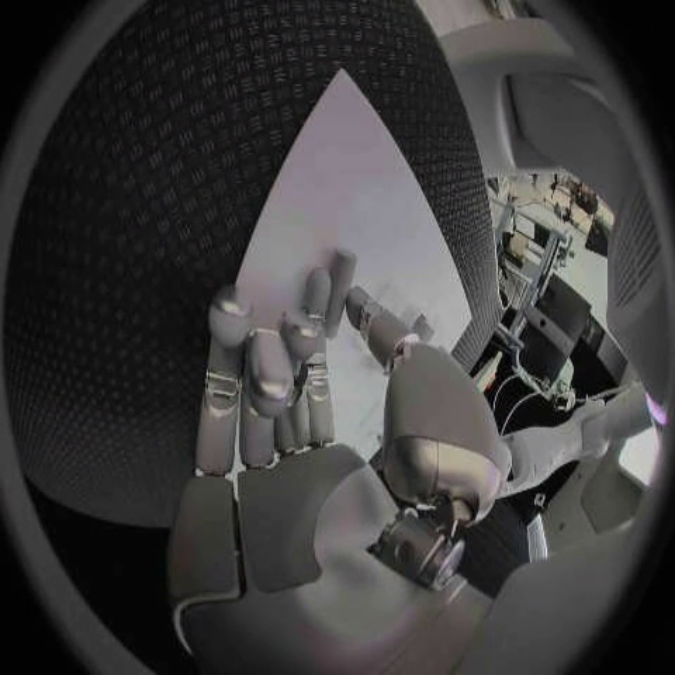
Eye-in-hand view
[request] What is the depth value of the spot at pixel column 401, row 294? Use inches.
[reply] About 6.8 in.
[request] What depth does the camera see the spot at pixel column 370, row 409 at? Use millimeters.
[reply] About 264 mm.
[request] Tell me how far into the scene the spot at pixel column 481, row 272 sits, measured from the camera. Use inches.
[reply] About 10.2 in.
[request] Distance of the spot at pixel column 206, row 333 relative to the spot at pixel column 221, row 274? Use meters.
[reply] About 0.035 m.
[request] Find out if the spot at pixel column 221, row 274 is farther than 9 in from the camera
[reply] No.
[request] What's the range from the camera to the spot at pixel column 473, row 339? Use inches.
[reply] About 16.2 in.
